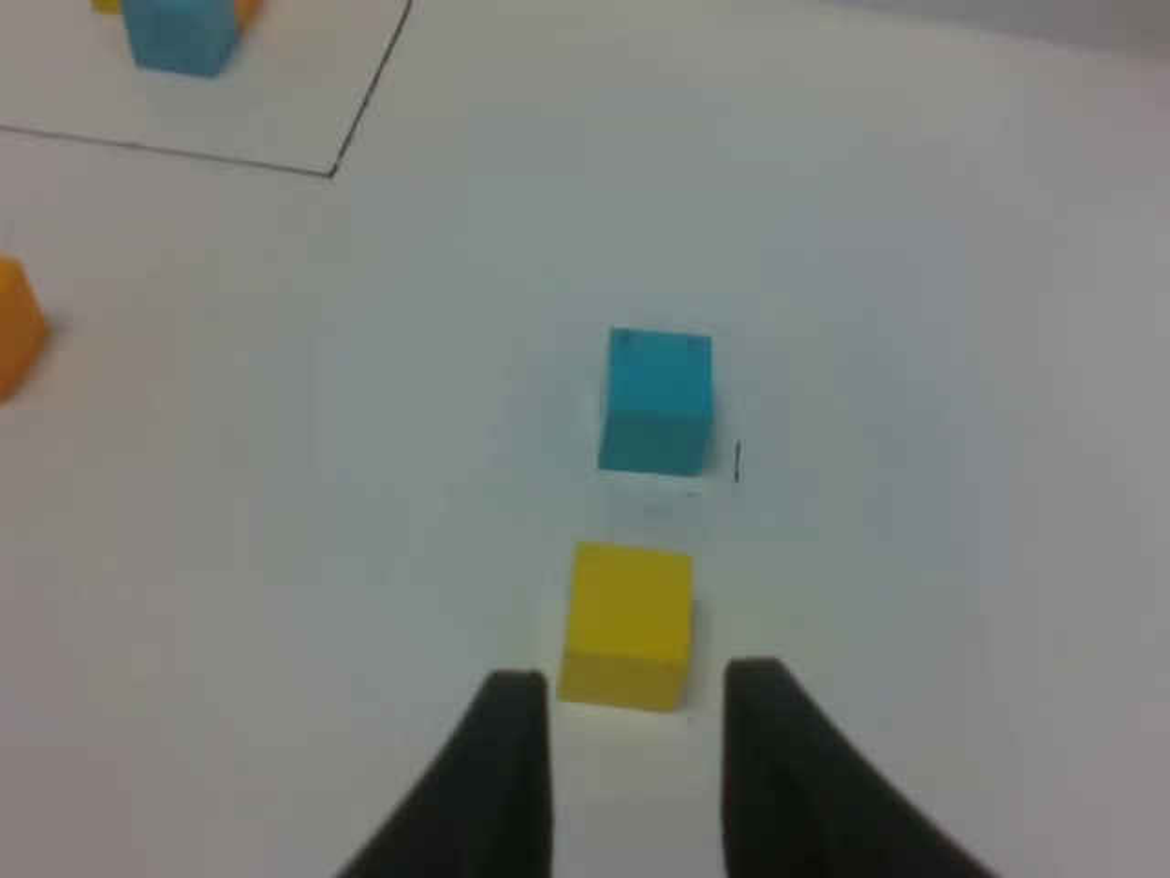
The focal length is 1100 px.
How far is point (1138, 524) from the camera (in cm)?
43.3
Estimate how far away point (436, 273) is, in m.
0.497
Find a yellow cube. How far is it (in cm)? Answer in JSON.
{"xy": [627, 621], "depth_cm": 35.6}
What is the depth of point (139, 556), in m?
0.395
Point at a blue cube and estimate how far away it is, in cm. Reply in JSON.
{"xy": [657, 397], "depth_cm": 41.1}
